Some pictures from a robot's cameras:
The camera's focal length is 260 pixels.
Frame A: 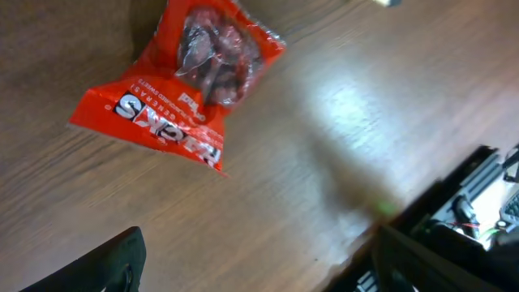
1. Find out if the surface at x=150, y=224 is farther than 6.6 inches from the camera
Yes.
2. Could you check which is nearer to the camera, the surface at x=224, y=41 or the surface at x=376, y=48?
The surface at x=224, y=41.
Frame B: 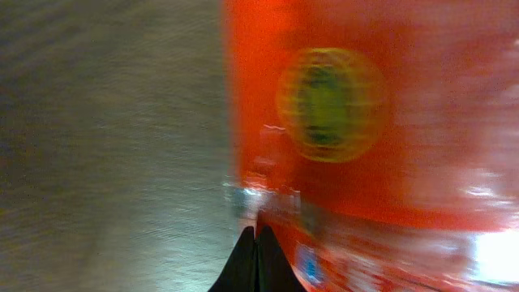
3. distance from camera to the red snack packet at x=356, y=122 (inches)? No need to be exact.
Approximately 3 inches.
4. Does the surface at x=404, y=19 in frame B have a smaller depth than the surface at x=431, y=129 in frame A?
Yes.
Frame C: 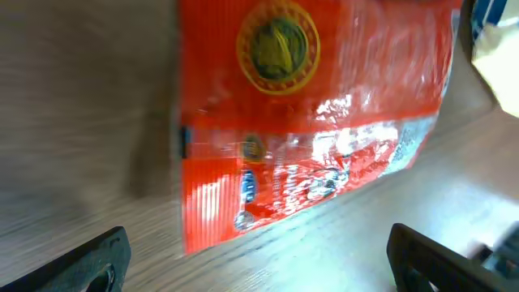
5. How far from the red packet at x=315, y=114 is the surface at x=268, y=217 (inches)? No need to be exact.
Approximately 2 inches.
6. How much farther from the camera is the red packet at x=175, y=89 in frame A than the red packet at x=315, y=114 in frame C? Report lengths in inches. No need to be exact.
4 inches.
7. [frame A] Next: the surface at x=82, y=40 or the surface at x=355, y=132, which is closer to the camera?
The surface at x=82, y=40.
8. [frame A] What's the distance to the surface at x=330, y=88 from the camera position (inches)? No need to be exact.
Approximately 12 inches.
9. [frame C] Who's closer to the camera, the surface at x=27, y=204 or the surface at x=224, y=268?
The surface at x=27, y=204.
